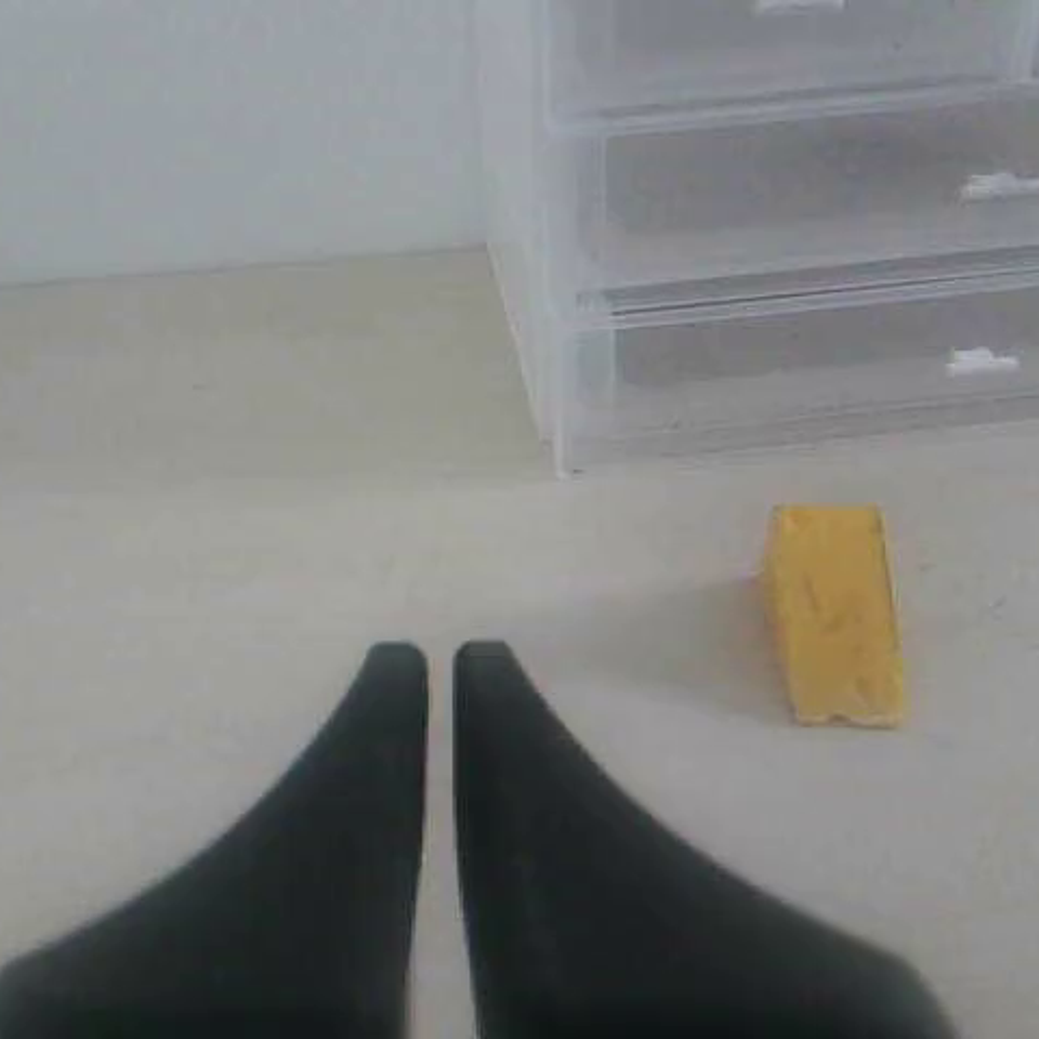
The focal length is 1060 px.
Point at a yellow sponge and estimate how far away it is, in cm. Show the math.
Pixel: (832, 613)
Endpoints: (819, 505), (845, 724)
Size in pixels = √((845 - 819)² + (724 - 505)²) = 221 px
True size ≈ 7.2 cm
Depth = focal length · true size / size in pixels = 1060 · 7.2 / 221 = 34.5 cm
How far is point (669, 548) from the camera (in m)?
0.432
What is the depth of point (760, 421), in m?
0.473
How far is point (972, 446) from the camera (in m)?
0.477
